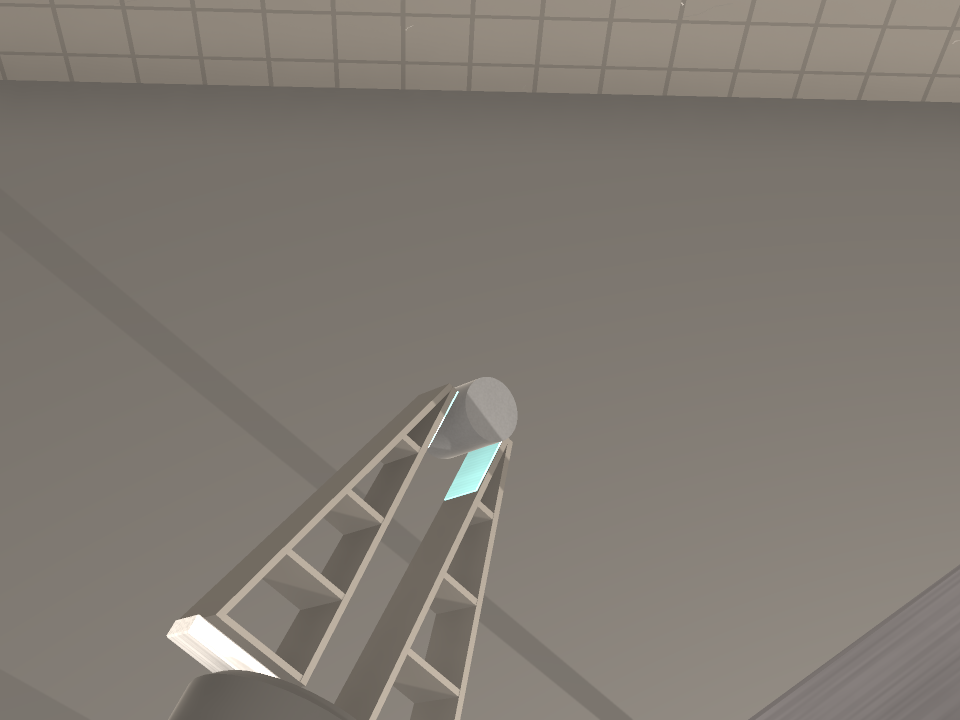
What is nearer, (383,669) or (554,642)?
(383,669)

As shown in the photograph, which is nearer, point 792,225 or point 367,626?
point 367,626

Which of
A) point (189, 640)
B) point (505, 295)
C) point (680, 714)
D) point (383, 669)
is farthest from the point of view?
point (505, 295)

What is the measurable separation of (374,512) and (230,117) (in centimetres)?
30.7

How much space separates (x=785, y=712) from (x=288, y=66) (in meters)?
0.48

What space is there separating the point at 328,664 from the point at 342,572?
0.13m

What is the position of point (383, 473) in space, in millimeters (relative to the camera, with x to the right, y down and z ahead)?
(-30, 35, 493)

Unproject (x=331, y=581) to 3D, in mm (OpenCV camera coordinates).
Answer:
(-43, 64, 466)

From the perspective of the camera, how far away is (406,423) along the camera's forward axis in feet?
1.60

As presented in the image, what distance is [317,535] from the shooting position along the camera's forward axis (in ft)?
2.01

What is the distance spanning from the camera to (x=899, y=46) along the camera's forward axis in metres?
0.71

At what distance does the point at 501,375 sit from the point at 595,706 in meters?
0.14

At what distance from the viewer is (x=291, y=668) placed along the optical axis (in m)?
0.43

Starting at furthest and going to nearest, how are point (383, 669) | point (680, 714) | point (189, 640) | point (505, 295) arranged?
point (505, 295) → point (680, 714) → point (383, 669) → point (189, 640)

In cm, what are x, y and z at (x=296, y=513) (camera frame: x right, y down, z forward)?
(-5.4, 4.5, 47.0)

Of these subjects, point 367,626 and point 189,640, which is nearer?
point 189,640

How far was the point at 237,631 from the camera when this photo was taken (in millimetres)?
427

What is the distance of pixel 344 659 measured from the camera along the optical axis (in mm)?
586

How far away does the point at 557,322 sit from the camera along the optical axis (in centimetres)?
66.9

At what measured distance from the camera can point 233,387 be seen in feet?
2.12

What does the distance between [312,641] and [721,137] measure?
36.6 cm

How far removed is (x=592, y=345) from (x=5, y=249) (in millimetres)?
250

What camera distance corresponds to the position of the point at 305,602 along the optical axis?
46.2 cm
